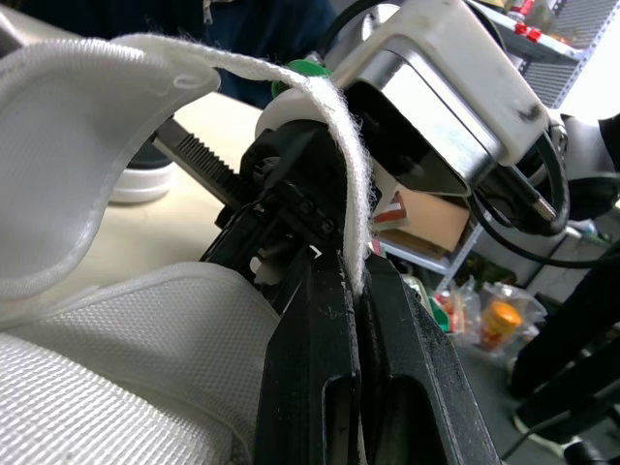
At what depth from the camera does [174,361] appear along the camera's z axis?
0.09 metres

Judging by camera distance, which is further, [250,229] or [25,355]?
[250,229]

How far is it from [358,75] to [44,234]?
92 mm

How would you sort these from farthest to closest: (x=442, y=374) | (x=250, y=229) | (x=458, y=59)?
(x=250, y=229)
(x=458, y=59)
(x=442, y=374)

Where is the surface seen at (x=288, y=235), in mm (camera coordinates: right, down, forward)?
(-8, 1, 133)

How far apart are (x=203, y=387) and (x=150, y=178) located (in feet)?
0.62

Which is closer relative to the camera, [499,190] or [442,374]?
[442,374]

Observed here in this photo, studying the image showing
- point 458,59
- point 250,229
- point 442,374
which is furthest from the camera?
point 250,229

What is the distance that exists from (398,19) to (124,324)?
98 millimetres

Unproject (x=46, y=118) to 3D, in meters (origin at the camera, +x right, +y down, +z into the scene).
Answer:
(-0.062, -0.027, 0.088)

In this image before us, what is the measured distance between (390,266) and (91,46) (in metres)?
0.08

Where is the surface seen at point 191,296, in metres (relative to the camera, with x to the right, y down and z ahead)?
(-0.032, 0.017, 0.100)

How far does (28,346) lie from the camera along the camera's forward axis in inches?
3.15

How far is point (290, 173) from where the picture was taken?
12.3cm

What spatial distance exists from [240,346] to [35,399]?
42 millimetres

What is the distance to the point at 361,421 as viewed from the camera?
0.206 feet

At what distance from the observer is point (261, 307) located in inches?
4.07

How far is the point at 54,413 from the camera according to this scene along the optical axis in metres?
0.07

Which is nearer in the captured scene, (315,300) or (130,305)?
(315,300)

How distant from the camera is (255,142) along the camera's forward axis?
0.459ft

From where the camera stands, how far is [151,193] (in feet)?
0.82

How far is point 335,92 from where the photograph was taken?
0.303ft

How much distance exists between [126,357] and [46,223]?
4.3 centimetres
